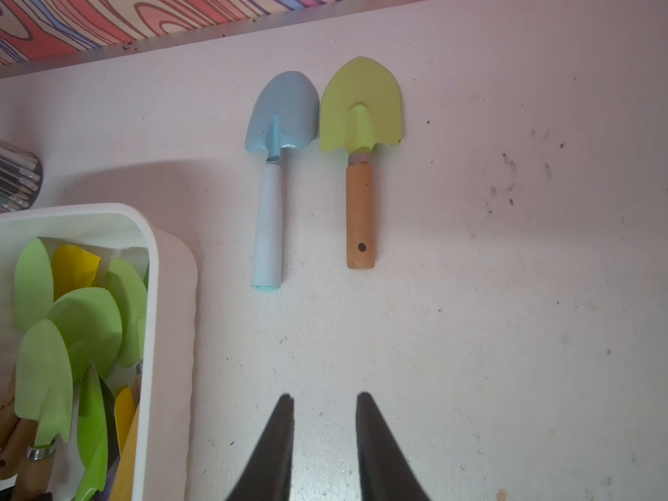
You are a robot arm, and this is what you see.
(1) dist the blue shovel at column 281, row 113 to the surface at column 0, row 66?
Solution: Roughly 47.9 centimeters
(2) The surface at column 613, row 80 from the yellow-green shovel at column 358, row 109, distance?
Solution: Roughly 19.9 centimeters
(3) Distance of the blue shovel at column 281, row 113 from the lens?
Solution: Roughly 25.8 centimeters
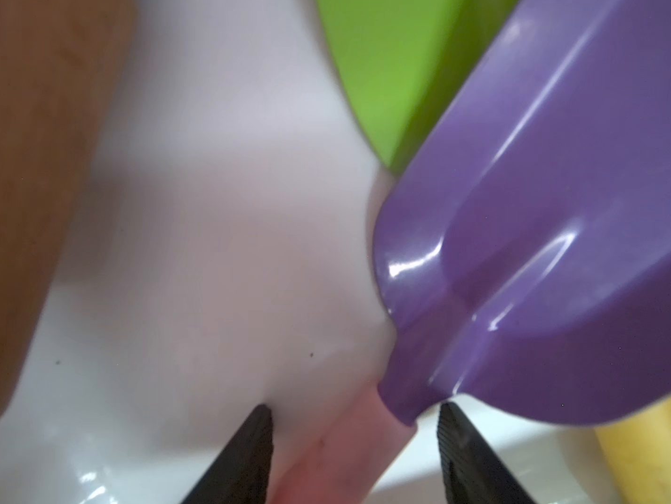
(4) dist the surface at column 486, row 473 to the purple shovel at column 611, row 211?
Solution: Roughly 5.8 centimeters
(5) The surface at column 499, row 144 from the surface at column 494, row 264, distance?
Solution: Roughly 2.7 centimeters
(6) Distance of the surface at column 102, row 370 from the lens?
Solution: Roughly 9.0 centimeters
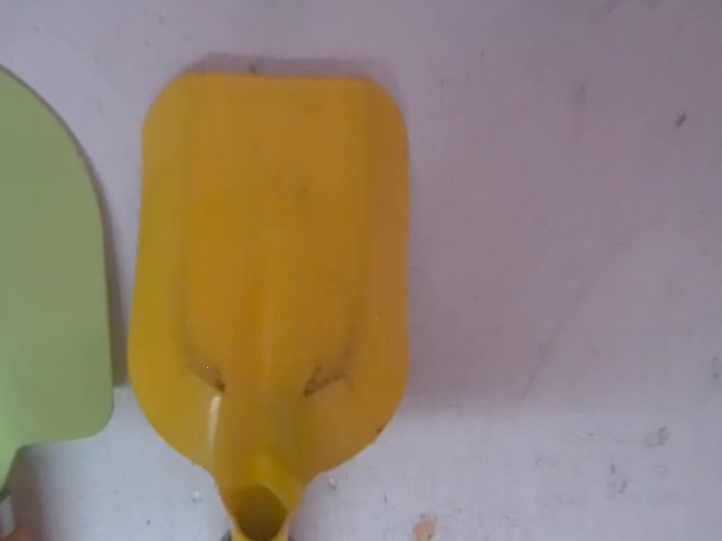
(7) dist the yellow shovel at column 271, row 266 to the surface at column 417, row 66?
Solution: Roughly 6.4 centimeters
(8) The surface at column 570, row 13 from the surface at column 367, row 514, distance?
Solution: Roughly 13.0 centimeters
(9) Distance of the yellow shovel at column 271, row 266 from the lens?
Solution: Roughly 12.5 centimeters
